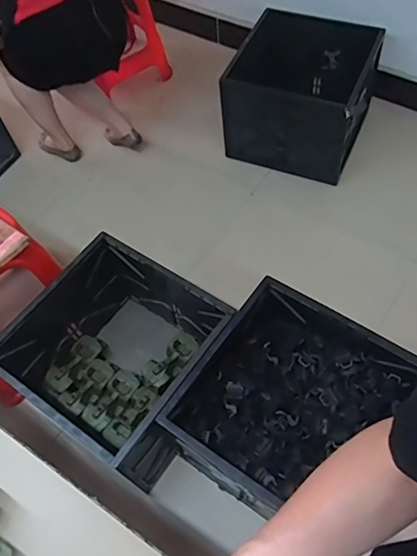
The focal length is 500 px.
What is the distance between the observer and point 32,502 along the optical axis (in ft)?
2.016

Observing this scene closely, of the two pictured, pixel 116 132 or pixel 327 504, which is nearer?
pixel 327 504

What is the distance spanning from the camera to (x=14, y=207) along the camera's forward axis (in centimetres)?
177.5

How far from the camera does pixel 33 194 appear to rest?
180.7 cm

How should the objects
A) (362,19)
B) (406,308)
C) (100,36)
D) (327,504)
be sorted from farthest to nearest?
(362,19) → (406,308) → (100,36) → (327,504)

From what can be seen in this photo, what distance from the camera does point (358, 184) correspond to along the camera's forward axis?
5.542ft

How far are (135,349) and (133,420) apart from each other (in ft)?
0.766

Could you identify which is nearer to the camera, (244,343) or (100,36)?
(244,343)

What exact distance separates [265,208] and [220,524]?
3.206 ft

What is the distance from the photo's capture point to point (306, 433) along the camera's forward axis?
1.097 m

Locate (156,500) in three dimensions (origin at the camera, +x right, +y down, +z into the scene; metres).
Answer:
(-0.131, 0.562, 1.257)

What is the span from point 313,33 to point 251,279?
0.832 meters

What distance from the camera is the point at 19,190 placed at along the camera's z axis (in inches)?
71.47

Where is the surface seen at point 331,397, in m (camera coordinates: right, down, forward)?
(0.271, 0.264, 1.086)

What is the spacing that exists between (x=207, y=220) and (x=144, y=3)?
0.837 metres

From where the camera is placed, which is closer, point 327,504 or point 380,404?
point 327,504

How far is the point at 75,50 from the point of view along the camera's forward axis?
4.690 feet

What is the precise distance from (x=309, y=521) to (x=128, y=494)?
1044mm

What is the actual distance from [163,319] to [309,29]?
1.059 meters

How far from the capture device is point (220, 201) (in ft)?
5.478

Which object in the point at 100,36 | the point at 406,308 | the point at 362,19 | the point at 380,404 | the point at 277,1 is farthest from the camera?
the point at 277,1

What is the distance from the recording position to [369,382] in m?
1.121

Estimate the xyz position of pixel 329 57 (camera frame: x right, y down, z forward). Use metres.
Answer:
(0.410, -0.747, 1.702)
